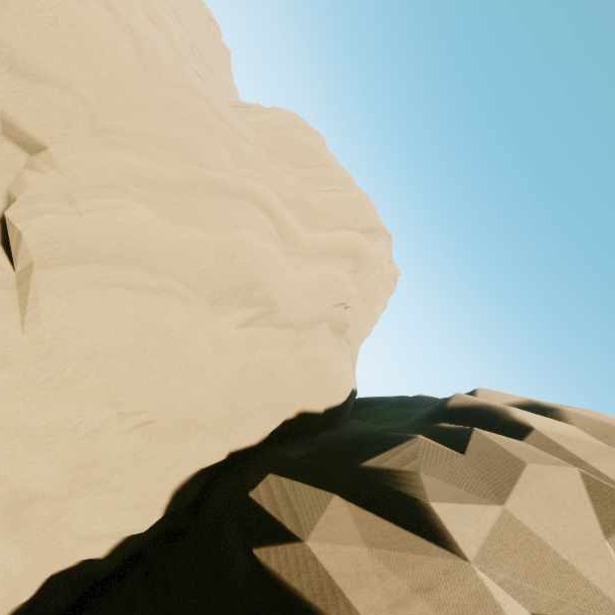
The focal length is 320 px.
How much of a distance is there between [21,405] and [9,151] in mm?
4682

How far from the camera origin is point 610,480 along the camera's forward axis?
3860mm

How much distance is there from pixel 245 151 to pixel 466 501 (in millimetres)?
7976

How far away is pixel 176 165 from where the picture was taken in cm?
662

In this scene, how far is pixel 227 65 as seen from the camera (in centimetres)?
2050

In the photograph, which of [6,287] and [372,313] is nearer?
[6,287]

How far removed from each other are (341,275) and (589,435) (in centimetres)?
548

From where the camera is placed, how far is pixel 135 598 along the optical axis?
602 centimetres

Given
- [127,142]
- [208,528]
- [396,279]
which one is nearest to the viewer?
[208,528]

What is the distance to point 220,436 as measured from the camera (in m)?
5.88

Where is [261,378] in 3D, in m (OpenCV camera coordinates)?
(-0.93, 1.45, 6.54)

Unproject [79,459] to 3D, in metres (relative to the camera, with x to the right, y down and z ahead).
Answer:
(-3.29, 2.19, 4.68)

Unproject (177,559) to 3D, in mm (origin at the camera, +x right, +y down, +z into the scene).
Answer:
(-2442, 4740, 6115)

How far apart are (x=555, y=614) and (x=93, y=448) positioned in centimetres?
580

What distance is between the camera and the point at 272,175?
829 centimetres

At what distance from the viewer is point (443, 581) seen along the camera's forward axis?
10.8ft

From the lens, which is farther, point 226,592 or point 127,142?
point 127,142

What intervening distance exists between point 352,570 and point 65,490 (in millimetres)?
4083

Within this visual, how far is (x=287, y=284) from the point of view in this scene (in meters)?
7.29

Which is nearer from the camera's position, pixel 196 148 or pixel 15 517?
pixel 15 517

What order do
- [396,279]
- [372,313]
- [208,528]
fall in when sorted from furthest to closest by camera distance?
[396,279] → [372,313] → [208,528]

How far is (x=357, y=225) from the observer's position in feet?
29.1

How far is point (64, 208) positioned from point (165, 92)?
3.80 metres
